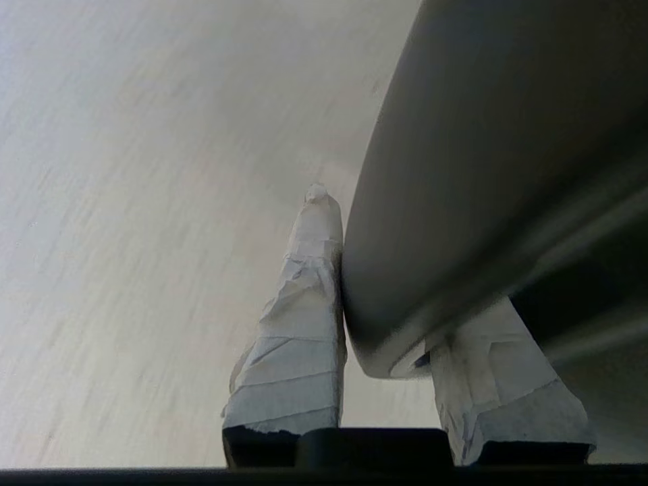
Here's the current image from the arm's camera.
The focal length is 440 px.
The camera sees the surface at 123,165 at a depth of 20.7 cm.
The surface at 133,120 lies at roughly 21.7 cm from the camera.
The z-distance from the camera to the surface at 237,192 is 20.4 cm.
